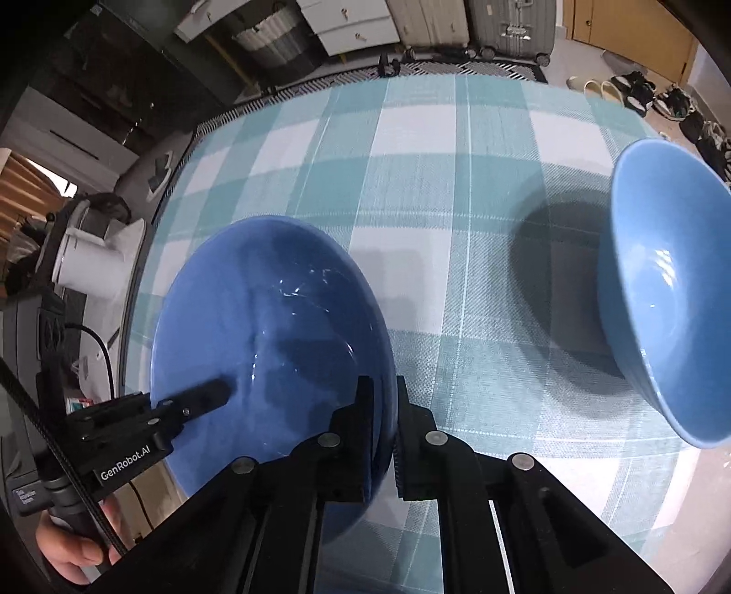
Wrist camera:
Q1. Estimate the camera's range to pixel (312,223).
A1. 22.5 centimeters

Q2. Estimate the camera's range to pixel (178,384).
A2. 15.2 centimeters

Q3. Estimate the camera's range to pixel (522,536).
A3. 4.7 centimeters

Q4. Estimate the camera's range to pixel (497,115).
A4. 19.5 centimeters

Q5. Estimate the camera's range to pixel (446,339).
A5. 17.8 centimeters

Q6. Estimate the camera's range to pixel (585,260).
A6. 15.7 centimeters

